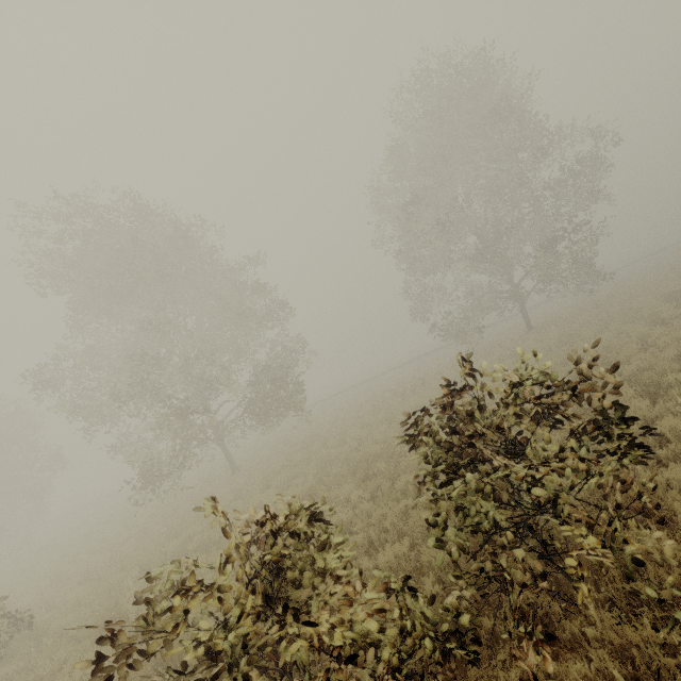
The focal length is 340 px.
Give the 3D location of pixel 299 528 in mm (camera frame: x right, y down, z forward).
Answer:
(-378, 1734, 3145)

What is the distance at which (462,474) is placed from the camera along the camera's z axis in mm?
4039

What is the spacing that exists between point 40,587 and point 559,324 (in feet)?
95.5

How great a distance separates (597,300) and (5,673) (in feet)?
105

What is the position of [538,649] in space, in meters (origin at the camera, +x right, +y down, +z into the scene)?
(2.16, 3.37, 3.71)

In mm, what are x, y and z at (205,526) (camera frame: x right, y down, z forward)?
(-5114, 7055, 12938)

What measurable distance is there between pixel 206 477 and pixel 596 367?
71.0 feet

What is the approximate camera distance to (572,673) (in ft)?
10.3

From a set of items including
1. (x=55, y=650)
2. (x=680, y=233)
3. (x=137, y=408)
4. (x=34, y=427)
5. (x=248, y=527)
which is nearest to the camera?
(x=248, y=527)

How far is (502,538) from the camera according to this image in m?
3.27

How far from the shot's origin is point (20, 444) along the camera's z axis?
28.2 meters

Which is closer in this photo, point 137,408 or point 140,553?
point 140,553

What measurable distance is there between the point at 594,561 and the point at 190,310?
76.7ft

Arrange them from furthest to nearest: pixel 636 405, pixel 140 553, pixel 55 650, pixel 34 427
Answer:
pixel 34 427 > pixel 140 553 > pixel 55 650 > pixel 636 405

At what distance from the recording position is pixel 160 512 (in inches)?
736

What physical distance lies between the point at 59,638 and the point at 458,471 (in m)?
11.8

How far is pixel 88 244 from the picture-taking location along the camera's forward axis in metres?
17.9

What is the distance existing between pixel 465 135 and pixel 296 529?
956 inches

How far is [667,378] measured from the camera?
773 cm

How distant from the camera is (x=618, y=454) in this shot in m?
3.71

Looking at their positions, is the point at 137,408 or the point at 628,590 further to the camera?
the point at 137,408

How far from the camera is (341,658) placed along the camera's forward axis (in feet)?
7.43
